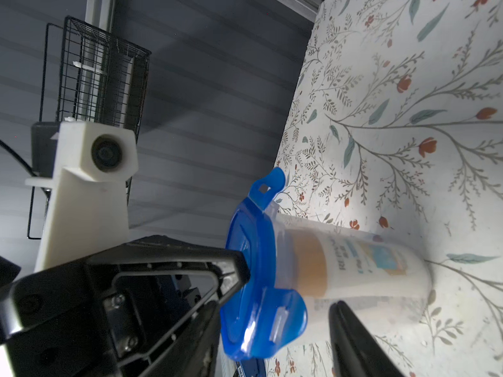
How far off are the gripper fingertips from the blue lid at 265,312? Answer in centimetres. 0.8 cm.
